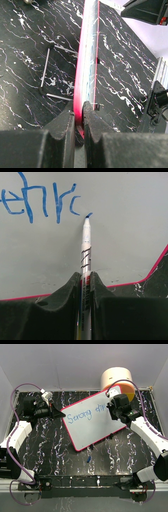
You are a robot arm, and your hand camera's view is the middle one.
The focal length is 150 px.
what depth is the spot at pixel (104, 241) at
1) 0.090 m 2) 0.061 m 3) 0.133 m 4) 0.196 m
4) 0.196 m
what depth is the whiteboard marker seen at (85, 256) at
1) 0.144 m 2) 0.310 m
1) 0.144 m
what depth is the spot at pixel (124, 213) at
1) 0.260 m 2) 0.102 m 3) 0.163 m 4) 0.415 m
3) 0.163 m
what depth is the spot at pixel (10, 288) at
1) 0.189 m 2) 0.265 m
2) 0.265 m
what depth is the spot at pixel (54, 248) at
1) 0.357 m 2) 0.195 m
2) 0.195 m
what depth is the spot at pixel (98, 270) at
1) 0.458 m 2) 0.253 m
2) 0.253 m
